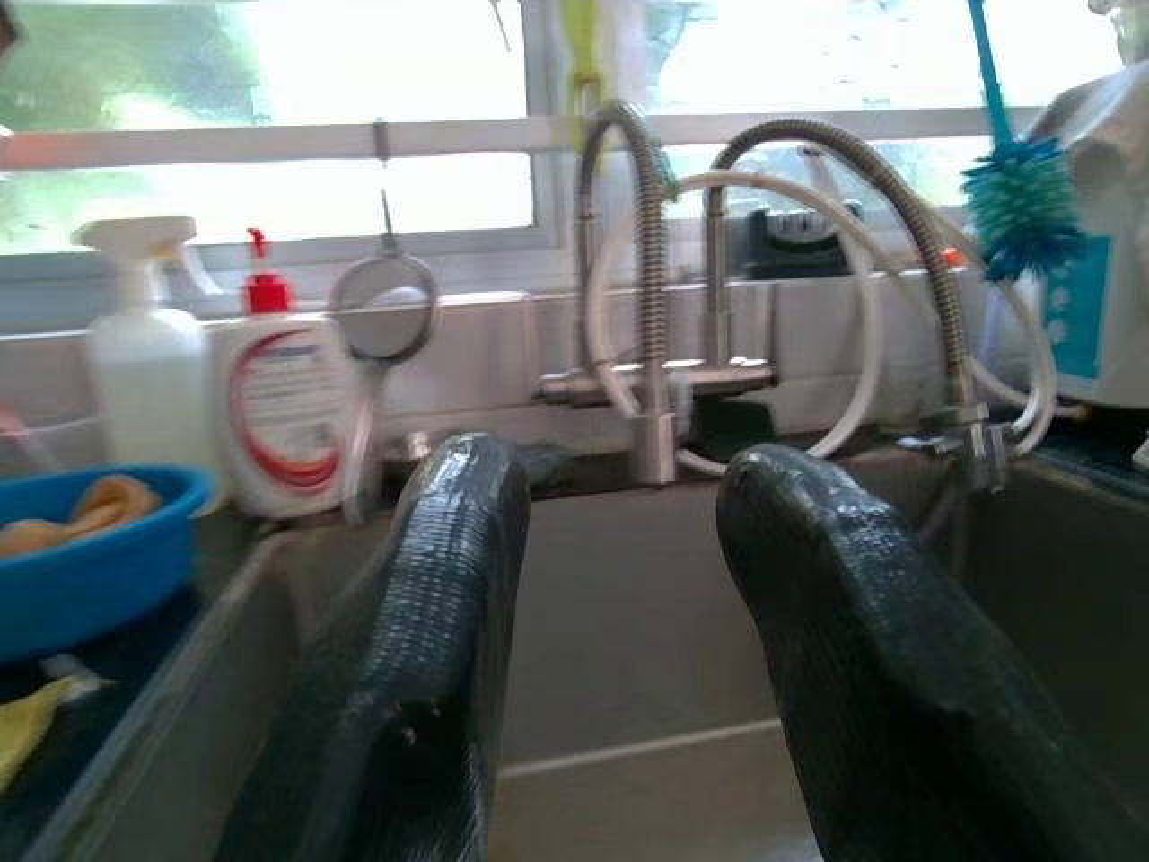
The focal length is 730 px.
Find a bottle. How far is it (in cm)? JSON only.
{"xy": [284, 372], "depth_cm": 46.1}
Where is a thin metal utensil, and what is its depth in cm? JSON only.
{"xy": [397, 273], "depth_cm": 51.2}
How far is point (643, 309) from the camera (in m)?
0.348
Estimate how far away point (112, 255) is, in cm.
45.9
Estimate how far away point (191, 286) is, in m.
0.473
